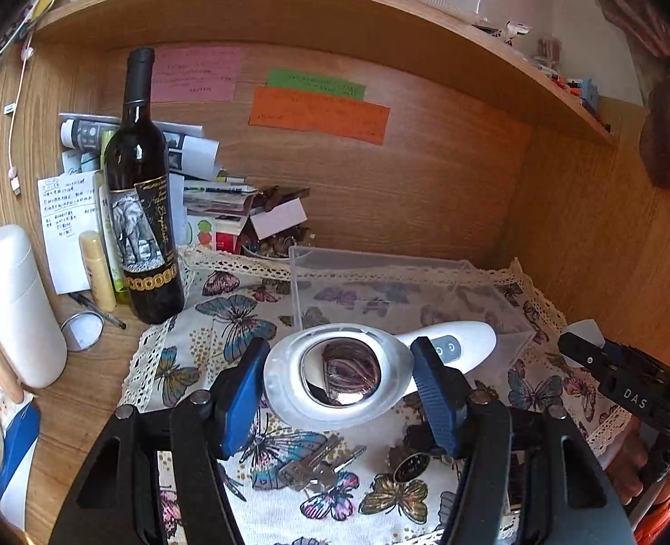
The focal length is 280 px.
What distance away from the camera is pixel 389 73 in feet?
1.107

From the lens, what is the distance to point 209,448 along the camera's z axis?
5.3cm

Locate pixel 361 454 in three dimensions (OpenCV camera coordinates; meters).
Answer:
(0.021, 0.146, 0.188)

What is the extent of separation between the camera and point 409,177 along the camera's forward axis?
44.0 cm

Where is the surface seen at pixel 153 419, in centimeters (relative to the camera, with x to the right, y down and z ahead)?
(-5.5, 4.4, 6.2)

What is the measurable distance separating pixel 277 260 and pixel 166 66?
343 millimetres

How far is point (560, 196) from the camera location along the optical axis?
0.364m

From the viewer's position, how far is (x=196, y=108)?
316 mm

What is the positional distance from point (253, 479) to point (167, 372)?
0.129m

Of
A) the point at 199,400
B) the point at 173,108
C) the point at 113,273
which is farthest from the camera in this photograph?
the point at 173,108

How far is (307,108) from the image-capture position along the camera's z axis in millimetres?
353

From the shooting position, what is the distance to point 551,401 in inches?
9.02

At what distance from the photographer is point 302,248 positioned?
322 mm

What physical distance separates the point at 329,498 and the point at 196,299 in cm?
26.2

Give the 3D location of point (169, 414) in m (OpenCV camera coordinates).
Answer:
(-0.050, 0.042, 0.064)

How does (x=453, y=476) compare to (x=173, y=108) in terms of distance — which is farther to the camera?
(x=173, y=108)

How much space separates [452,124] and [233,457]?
53.2 cm

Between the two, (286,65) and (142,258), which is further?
(286,65)

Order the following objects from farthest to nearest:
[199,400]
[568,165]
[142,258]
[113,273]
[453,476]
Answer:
[568,165], [113,273], [142,258], [453,476], [199,400]

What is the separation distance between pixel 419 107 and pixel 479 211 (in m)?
0.243

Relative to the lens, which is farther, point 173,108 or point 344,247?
point 344,247

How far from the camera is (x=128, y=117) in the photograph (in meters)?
0.170

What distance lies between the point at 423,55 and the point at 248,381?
0.351m
